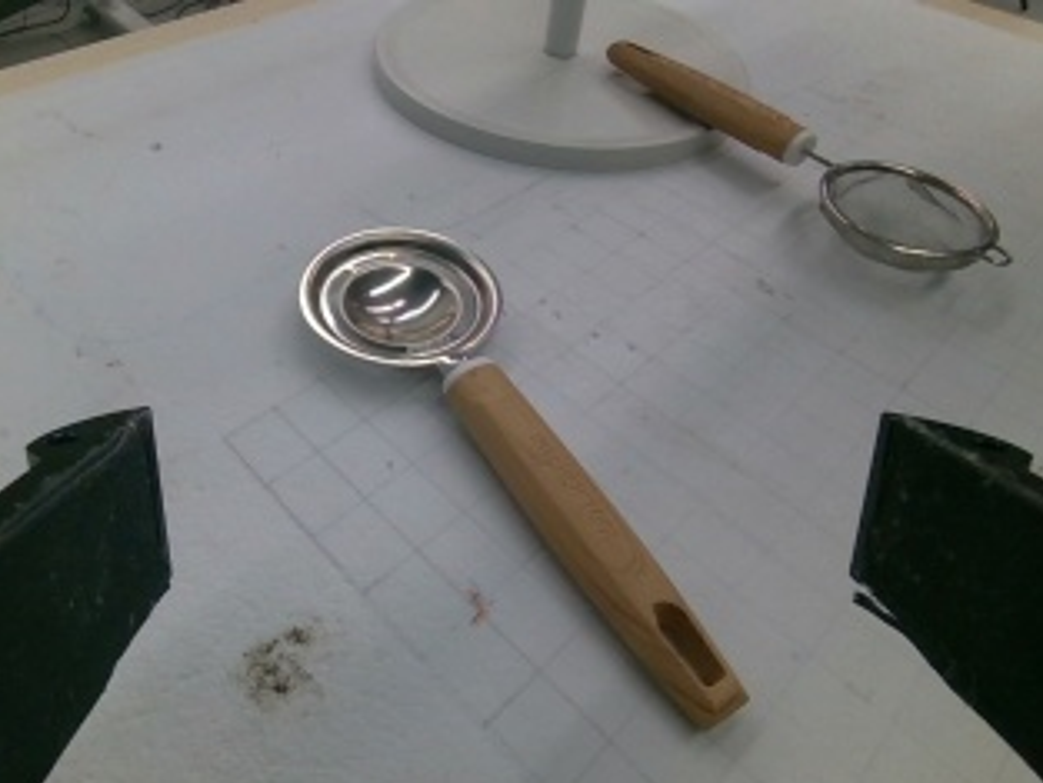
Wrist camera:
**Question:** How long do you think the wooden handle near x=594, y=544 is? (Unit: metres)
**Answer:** 0.121 m

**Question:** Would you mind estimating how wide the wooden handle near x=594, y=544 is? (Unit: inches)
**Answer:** 0.8 in

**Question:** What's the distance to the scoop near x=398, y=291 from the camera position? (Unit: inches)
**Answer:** 10.4 in

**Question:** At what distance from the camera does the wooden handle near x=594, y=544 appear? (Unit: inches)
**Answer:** 7.7 in

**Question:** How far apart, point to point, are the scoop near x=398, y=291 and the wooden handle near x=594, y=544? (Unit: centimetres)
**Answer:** 11.9 cm

